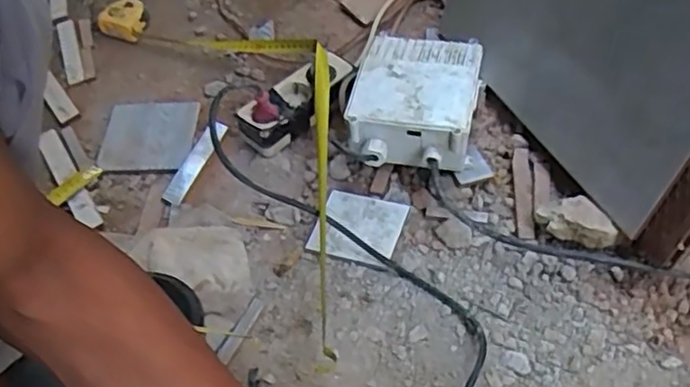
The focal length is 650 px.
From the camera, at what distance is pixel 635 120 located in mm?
642

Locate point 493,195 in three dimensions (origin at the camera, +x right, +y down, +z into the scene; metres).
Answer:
(0.160, 0.002, 0.708)

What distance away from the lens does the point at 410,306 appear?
0.643 meters

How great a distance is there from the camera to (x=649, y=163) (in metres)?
0.607

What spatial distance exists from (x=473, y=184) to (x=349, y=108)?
0.158 meters

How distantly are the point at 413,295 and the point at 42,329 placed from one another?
0.367 m

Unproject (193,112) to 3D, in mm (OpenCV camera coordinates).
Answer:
(-196, -105, 844)

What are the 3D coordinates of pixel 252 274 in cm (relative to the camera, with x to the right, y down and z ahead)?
(-9.7, 8.6, 69.1)

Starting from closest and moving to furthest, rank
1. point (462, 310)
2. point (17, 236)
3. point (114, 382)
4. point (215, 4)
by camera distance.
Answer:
point (17, 236)
point (114, 382)
point (462, 310)
point (215, 4)

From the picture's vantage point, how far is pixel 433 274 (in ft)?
2.171

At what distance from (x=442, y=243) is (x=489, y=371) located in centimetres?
14.6

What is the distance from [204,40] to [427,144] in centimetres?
42.1

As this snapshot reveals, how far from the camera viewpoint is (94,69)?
0.939 meters

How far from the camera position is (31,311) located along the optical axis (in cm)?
36.5

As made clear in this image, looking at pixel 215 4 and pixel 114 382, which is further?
pixel 215 4

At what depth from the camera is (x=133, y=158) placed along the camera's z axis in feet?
2.597

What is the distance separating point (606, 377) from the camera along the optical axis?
1.890 feet

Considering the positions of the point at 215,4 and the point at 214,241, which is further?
the point at 215,4

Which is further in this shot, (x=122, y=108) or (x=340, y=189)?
(x=122, y=108)

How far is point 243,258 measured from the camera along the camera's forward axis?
0.685 meters

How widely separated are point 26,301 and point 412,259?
1.285 ft

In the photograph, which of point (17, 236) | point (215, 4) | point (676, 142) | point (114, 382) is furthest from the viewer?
point (215, 4)

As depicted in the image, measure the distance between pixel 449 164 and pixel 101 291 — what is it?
1.393 ft
